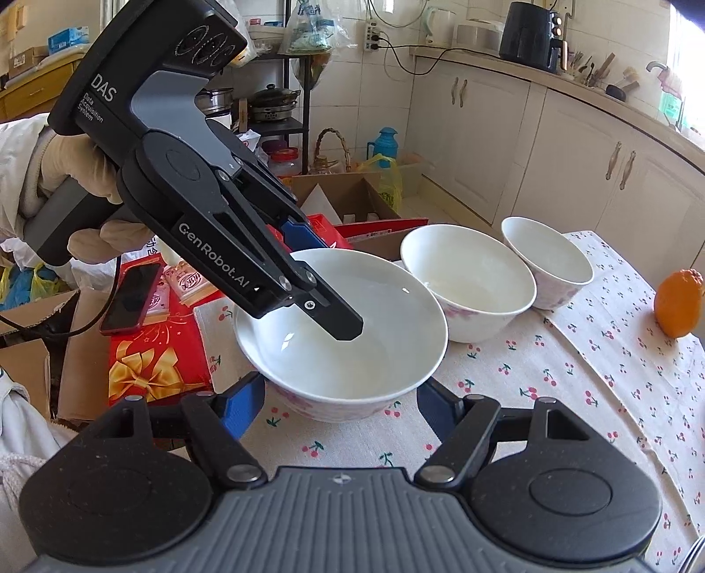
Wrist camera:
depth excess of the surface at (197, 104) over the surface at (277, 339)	788 millimeters
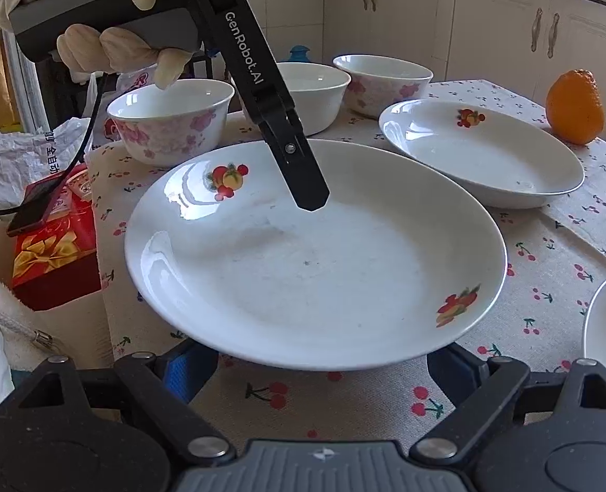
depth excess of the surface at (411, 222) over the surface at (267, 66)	49 millimeters
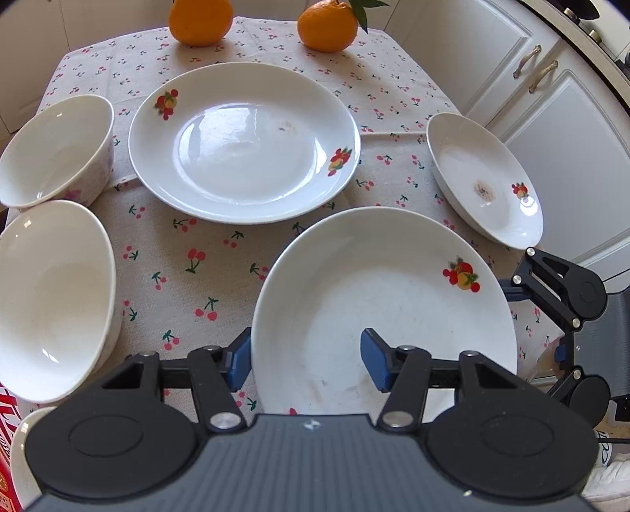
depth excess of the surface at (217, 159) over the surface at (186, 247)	29 millimeters
